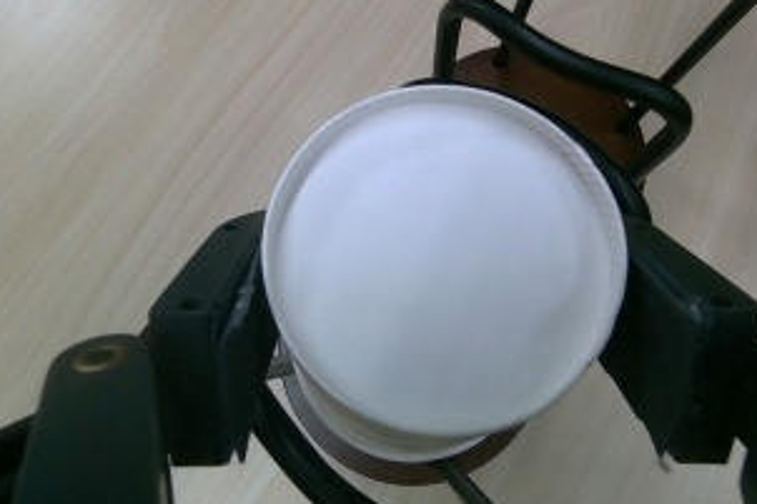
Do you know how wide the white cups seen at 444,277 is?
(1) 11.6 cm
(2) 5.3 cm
2
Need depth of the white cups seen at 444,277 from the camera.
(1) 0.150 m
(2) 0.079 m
2
